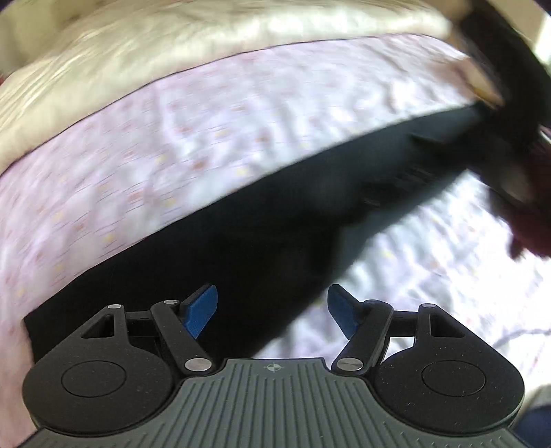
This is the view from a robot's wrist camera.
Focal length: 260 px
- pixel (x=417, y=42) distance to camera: 0.615 m
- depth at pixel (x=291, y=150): 0.322 m
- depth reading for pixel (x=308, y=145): 0.327 m
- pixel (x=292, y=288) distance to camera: 0.224 m
